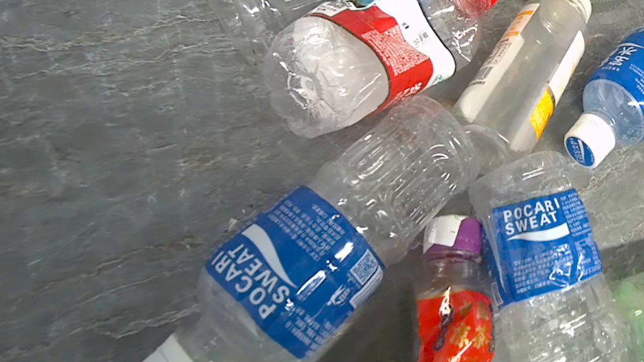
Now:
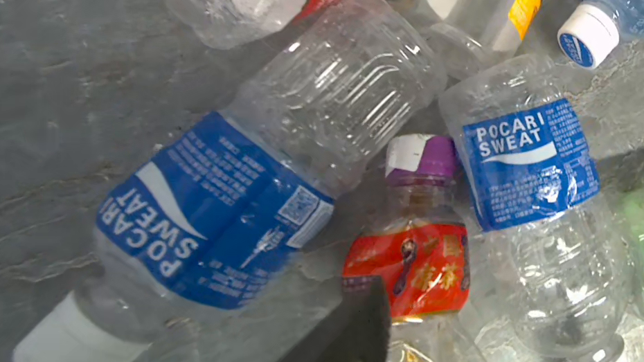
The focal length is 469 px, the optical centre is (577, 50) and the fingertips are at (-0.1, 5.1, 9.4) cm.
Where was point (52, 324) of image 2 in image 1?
[157, 361]
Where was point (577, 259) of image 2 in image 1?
[584, 327]
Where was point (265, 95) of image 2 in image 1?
[346, 173]
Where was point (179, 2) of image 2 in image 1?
[281, 99]
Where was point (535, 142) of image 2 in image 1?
[553, 223]
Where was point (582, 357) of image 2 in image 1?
out of view
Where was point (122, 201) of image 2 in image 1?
[232, 254]
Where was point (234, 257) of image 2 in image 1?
[313, 306]
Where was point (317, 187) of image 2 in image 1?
[377, 253]
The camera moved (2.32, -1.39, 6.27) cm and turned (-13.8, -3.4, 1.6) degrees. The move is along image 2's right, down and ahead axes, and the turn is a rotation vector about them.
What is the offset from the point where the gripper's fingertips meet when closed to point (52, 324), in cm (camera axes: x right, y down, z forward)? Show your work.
In image 1: (157, 361)
Lens distortion: small
Without the rotation = (157, 361) rotated by (13.8, 3.4, -1.6) degrees = (254, 218)
Parallax in x = 254 - 52 = 202 px
Pixels from centre = 254 - 577 = -323 px
Depth = (focal length * move right - pixels from centre * move ahead) / parallax = (469 * 2.32 - (-323) * 6.27) / 202 = (1088.08 - (-2025.21)) / 202 = 3113.29 / 202 = 15.4 cm
Right of the camera: about -17.3 cm
Down from the camera: about 8.5 cm
Offset = (right, down, depth) - fingertips = (-17.3, 8.5, 15.4) - (-0.1, 5.1, 9.4) = (-17.2, 3.4, 6.0) cm
Would the fingertips close on that exact spot? no
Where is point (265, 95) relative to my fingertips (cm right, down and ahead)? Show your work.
In image 1: (346, 173)
Lens distortion: small
Without the rotation = (346, 173) rotated by (13.8, 3.4, -1.6) degrees = (388, 61)
Parallax in x = 388 - 265 = 123 px
Pixels from centre = 388 - 577 = -189 px
Depth = (focal length * move right - pixels from centre * move ahead) / parallax = (469 * 2.32 - (-189) * 6.27) / 123 = (1088.08 - (-1185.03)) / 123 = 2273.11 / 123 = 18.5 cm
Right of the camera = (x - centre x) * depth / focal length = (265 - 577) * 18.5 / 469 = -12.3 cm
Down from the camera = (y - centre y) * depth / focal length = (95 - 50) * 18.5 / 469 = 1.8 cm
Offset = (right, down, depth) - fingertips = (-12.3, 1.8, 18.5) - (-0.1, 5.1, 9.4) = (-12.2, -3.3, 9.1) cm
Would the fingertips close on that exact spot? no
